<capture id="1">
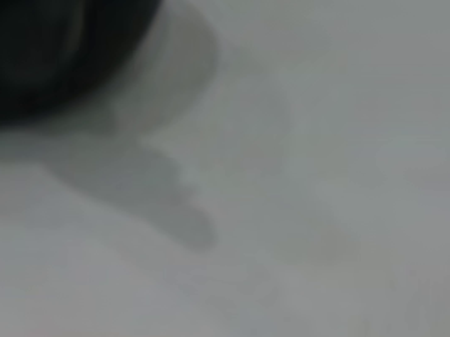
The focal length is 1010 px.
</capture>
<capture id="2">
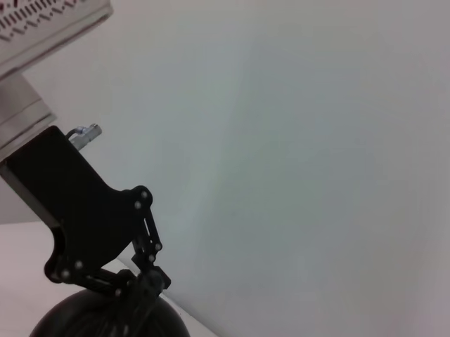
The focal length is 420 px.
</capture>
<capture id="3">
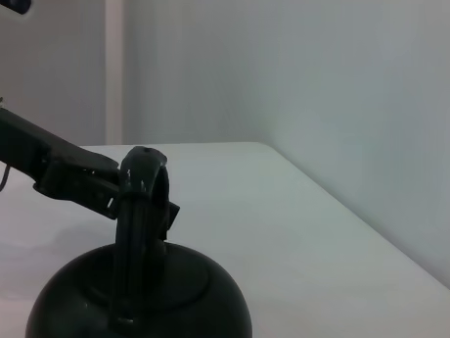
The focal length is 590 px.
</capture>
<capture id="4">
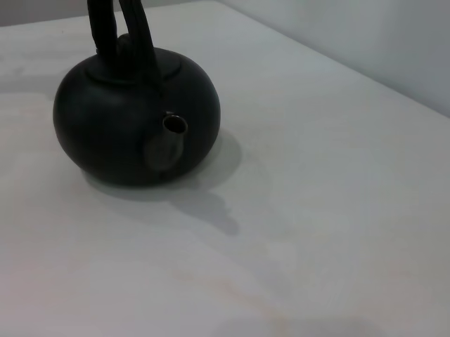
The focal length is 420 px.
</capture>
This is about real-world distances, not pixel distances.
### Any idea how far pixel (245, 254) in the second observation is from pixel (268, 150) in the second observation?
approx. 5.1 inches

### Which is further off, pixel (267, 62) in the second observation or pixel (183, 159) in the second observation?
pixel (183, 159) in the second observation

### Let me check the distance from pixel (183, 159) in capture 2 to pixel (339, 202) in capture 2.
approx. 9.3 inches

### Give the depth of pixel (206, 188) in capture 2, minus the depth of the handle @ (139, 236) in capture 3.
8.9 inches

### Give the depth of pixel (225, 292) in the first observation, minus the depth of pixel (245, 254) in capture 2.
-8.8 inches

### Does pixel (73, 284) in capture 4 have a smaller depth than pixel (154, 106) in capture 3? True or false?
true

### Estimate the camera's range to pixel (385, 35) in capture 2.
approx. 14.8 inches

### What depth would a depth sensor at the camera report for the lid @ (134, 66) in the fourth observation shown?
approx. 12.1 inches

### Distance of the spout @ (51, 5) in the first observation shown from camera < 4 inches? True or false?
false

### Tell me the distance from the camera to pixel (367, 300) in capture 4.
approx. 10.1 inches

